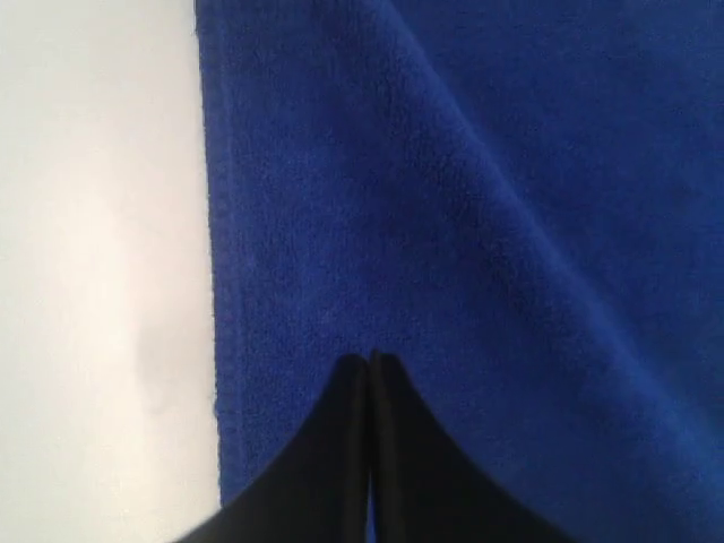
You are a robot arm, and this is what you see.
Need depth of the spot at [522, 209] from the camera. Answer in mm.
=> 159 mm.
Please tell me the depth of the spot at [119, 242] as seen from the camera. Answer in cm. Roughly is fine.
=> 15 cm.
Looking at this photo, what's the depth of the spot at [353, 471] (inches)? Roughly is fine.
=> 3 in.
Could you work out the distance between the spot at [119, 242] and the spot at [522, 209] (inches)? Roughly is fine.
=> 4 in.
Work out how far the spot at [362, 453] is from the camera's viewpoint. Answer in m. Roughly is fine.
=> 0.08 m.
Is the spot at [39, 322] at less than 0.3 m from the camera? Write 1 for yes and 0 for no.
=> 1
